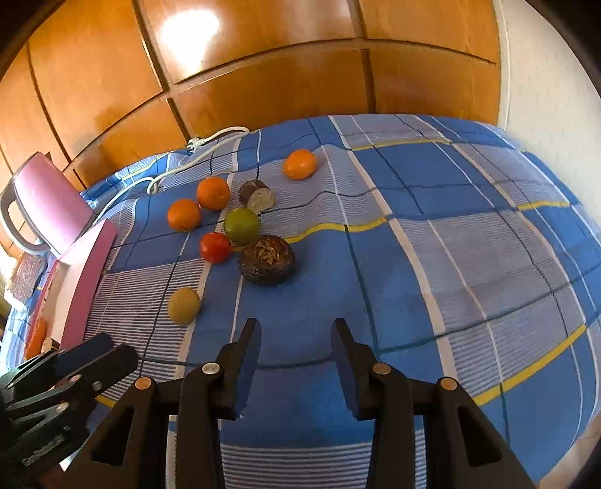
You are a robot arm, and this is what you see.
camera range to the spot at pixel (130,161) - 41.6 centimetres
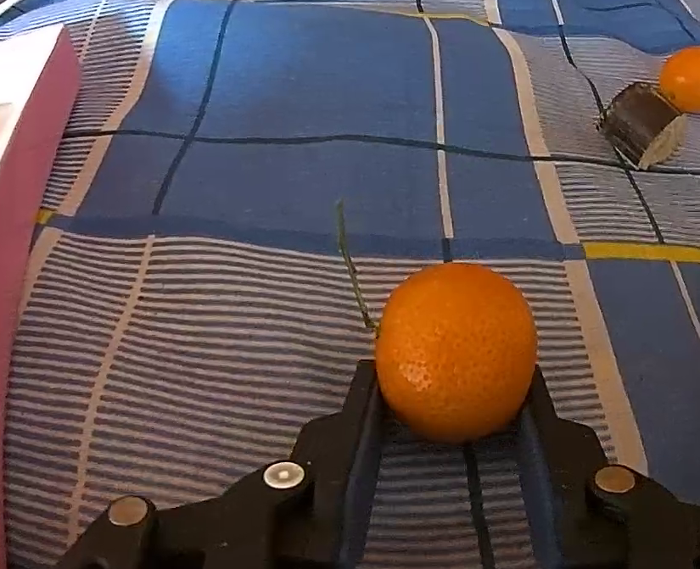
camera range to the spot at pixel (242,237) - 15.8 centimetres
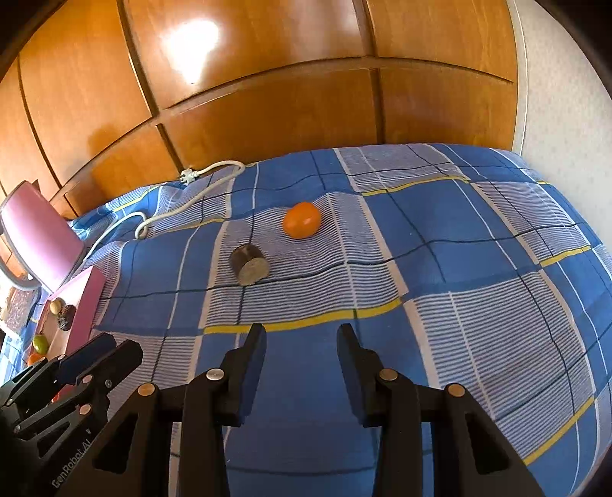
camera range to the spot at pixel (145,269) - 25.3 centimetres
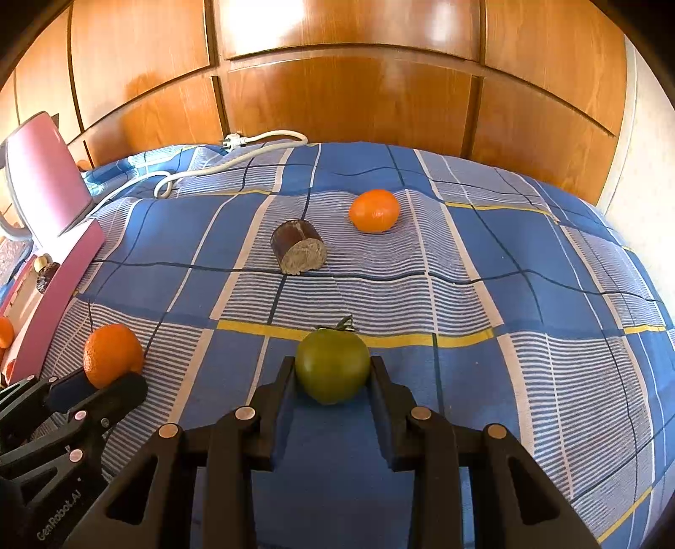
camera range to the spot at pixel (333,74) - 26.8 centimetres
